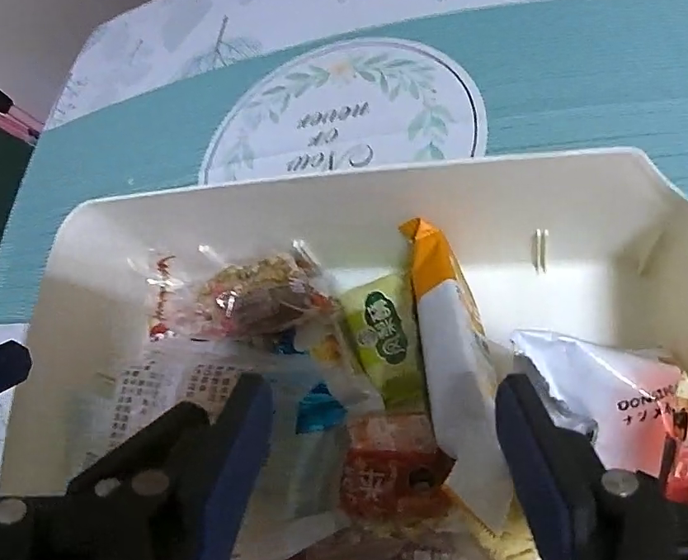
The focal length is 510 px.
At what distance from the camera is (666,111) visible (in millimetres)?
247

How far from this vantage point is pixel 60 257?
0.244 metres

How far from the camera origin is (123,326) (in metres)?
0.287

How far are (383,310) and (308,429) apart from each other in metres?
0.066

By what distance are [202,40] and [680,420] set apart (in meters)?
0.474

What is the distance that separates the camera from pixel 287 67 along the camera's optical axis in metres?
0.369

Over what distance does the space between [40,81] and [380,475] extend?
1299mm

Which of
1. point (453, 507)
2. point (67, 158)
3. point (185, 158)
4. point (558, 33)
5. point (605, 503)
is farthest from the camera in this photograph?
point (67, 158)

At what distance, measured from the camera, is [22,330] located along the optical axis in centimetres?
36.0

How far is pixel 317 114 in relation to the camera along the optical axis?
1.099 feet

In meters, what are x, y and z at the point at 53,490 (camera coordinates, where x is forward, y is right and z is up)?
(0.222, -0.158, -0.114)

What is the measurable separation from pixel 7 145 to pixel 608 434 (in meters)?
0.855

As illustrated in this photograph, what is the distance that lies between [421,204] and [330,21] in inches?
9.90

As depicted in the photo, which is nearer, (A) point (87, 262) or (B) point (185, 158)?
(A) point (87, 262)

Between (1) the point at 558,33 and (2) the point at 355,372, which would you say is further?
(1) the point at 558,33

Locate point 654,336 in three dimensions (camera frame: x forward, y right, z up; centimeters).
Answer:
(19.8, 14.1, -2.8)

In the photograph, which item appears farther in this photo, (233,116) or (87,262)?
(233,116)

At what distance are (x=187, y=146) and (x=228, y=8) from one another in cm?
18.2

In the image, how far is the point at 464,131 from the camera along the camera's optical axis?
0.289m

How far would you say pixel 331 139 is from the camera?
0.321 m

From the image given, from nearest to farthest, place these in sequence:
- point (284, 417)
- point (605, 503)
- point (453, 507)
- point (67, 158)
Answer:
point (605, 503), point (453, 507), point (284, 417), point (67, 158)

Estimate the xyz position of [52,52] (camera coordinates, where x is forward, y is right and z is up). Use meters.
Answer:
(1.071, -0.784, 0.580)

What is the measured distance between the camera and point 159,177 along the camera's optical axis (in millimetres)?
366
